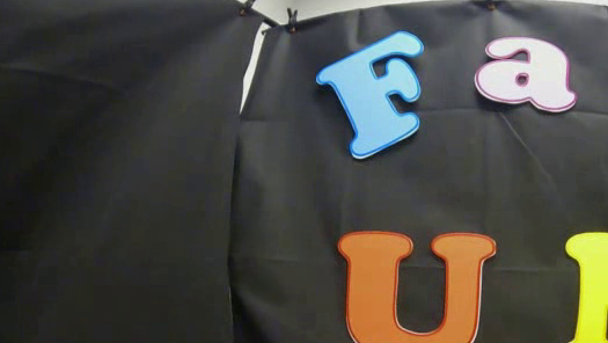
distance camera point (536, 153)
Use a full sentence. Along the camera's viewing axis, point (536, 153) is 61.8 cm out.
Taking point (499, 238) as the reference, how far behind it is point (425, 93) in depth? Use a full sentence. Along the optical axis, point (425, 93) is offset behind point (499, 238) by 18.1 cm.
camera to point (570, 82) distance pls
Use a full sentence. The camera sees point (570, 82) at a depth of 62.6 cm.
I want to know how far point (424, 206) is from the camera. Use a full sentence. The distance between the lens and point (424, 206) is 68.7 cm.
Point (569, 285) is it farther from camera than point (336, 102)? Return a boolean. False
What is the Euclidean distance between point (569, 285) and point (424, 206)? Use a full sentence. The Euclidean distance from point (569, 285) to point (424, 206) measures 33.0 cm.
